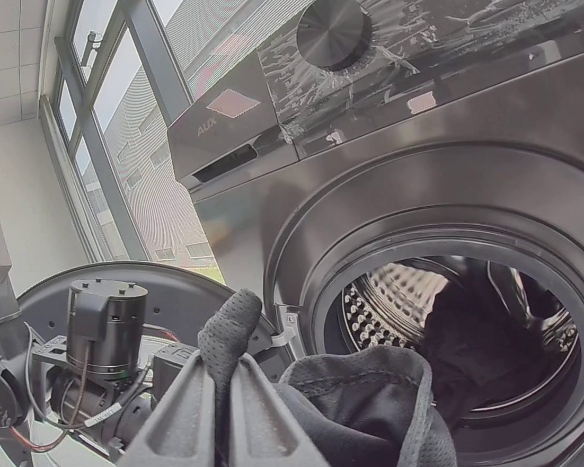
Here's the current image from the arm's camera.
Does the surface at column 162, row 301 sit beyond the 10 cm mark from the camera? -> yes
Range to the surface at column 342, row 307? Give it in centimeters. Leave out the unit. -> 40.1
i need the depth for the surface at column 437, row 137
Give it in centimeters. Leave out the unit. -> 18.5
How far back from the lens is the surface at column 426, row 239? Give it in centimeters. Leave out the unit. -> 22.6
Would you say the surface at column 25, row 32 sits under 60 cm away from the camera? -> no
